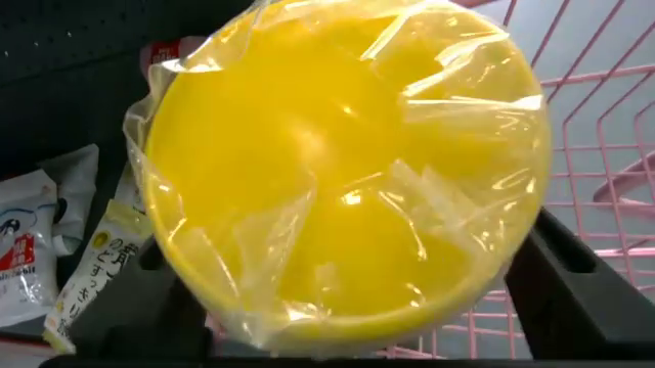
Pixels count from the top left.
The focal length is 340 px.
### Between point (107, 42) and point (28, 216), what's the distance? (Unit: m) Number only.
0.326

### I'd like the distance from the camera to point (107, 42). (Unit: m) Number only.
0.329

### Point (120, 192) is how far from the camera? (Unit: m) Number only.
0.485

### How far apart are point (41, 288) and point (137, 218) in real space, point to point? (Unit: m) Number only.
0.166

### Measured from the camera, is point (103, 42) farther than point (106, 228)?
No

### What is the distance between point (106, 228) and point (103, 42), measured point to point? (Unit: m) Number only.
0.255

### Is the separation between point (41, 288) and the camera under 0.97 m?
Yes

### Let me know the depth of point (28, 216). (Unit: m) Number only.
0.487

